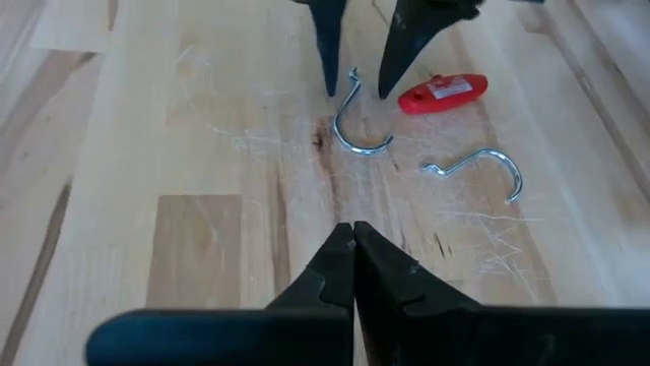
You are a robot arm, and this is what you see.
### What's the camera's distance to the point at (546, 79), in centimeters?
roughly 28.9 cm

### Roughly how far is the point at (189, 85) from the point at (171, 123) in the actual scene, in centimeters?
roughly 3.2 cm

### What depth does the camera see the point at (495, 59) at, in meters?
roughly 0.288 m

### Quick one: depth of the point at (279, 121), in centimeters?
roughly 21.8 cm

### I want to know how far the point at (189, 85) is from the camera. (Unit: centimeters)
roughly 21.7 cm

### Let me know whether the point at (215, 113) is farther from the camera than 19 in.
no

